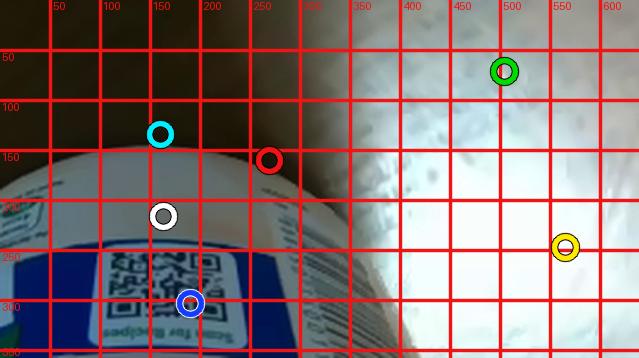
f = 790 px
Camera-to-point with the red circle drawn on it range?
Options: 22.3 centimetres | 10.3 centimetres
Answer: 10.3 centimetres
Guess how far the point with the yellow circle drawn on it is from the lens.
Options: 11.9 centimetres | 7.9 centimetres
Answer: 11.9 centimetres
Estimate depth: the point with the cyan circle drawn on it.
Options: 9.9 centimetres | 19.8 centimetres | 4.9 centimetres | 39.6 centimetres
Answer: 9.9 centimetres
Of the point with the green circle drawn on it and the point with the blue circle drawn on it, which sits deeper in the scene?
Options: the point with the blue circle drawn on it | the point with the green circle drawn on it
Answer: the point with the green circle drawn on it
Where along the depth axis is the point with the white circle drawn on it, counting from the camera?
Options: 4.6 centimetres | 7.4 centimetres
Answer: 7.4 centimetres
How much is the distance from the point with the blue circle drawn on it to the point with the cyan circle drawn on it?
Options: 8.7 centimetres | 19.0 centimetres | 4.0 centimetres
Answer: 4.0 centimetres
